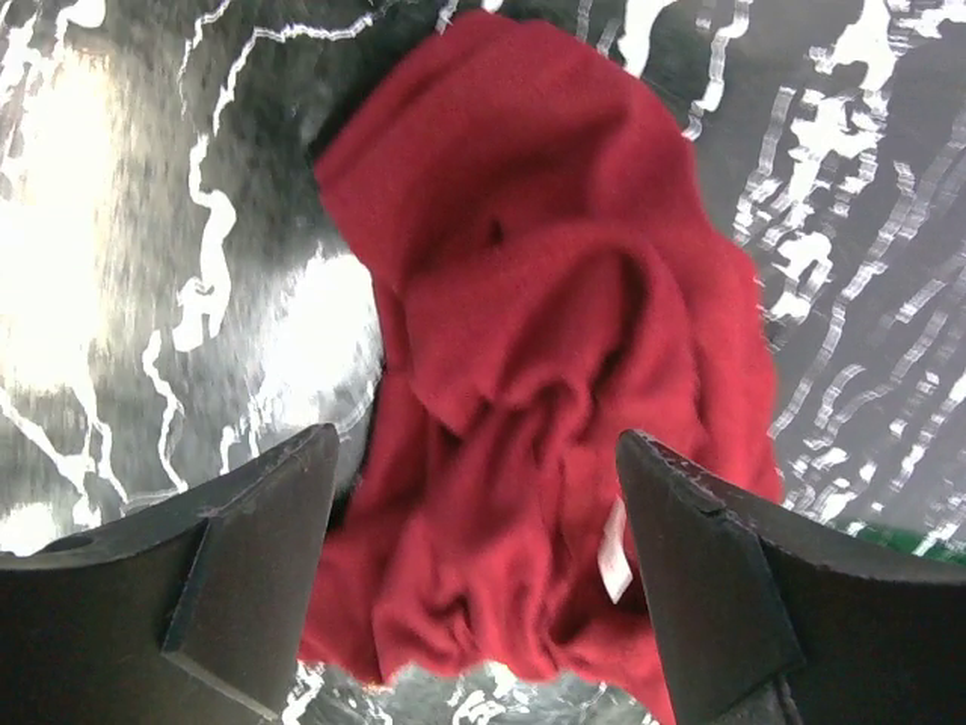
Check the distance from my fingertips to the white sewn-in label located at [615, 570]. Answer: 13.6 centimetres, roughly.
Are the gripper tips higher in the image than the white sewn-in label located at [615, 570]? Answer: Yes.
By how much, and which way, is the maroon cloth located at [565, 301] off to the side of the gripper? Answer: 2.6 centimetres to the right, approximately.
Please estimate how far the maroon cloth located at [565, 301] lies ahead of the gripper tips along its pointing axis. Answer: 5.1 centimetres from the fingertips.
